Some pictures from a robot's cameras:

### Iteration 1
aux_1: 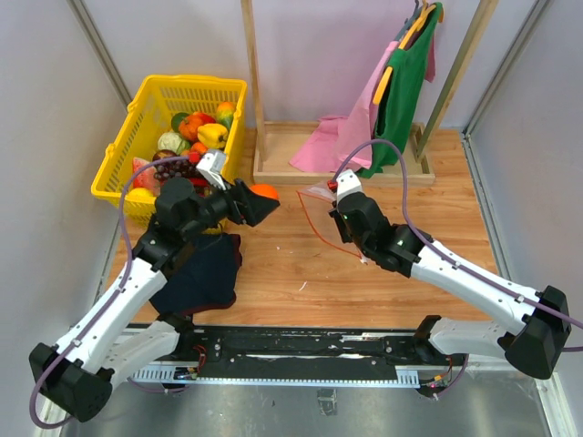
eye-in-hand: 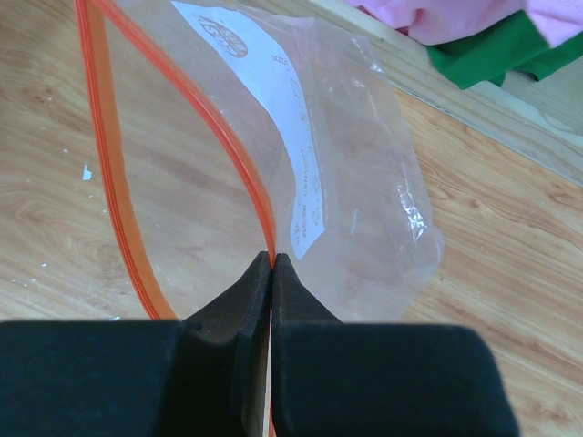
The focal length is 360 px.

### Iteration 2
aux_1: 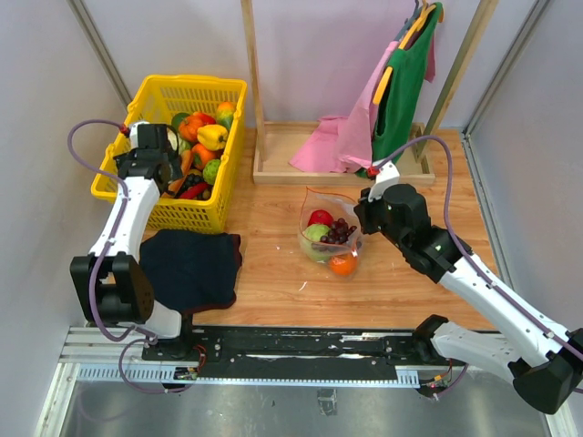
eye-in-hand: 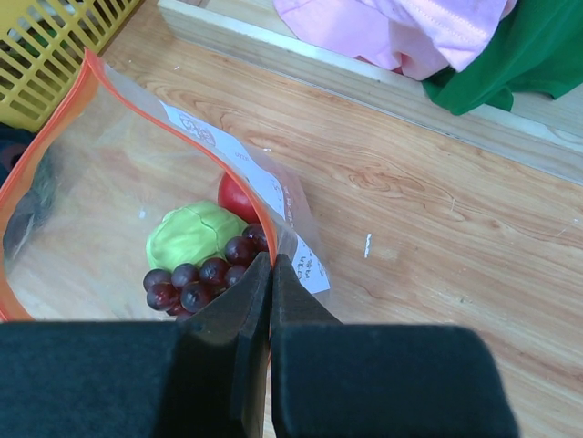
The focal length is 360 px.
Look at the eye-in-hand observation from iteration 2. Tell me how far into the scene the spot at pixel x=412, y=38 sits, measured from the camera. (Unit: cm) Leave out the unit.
28.0
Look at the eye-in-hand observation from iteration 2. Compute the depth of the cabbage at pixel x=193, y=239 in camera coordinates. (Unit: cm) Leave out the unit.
26.6
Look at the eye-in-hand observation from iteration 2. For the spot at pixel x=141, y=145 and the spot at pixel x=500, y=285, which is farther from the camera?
spot at pixel x=141, y=145
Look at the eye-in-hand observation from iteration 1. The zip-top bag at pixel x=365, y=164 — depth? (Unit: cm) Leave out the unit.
36.9
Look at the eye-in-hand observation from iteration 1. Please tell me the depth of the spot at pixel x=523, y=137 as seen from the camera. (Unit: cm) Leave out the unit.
36.2
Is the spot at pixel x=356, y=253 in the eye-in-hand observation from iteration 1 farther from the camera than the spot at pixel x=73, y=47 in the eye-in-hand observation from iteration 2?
no
